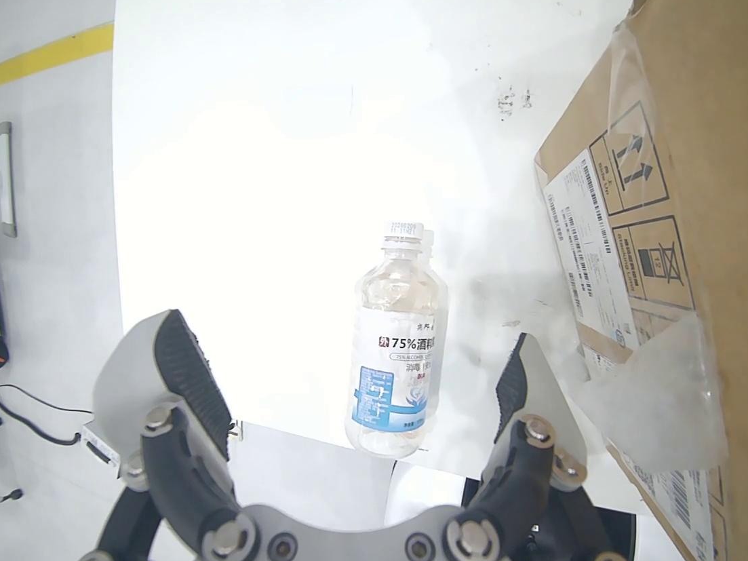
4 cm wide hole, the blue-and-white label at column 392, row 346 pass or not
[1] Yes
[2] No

2

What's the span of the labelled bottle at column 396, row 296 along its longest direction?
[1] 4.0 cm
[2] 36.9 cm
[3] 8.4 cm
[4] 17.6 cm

4

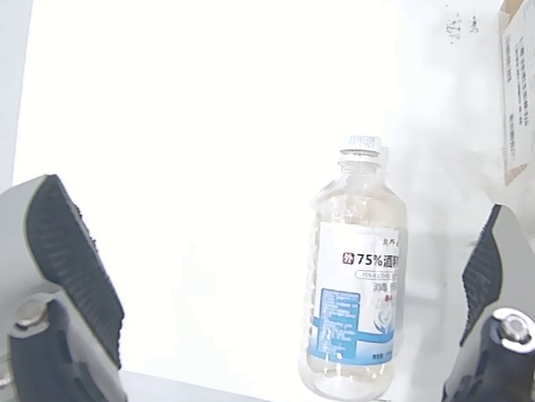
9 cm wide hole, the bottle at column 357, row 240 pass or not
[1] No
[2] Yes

2

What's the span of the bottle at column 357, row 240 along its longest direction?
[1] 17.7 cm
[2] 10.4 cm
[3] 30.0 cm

1

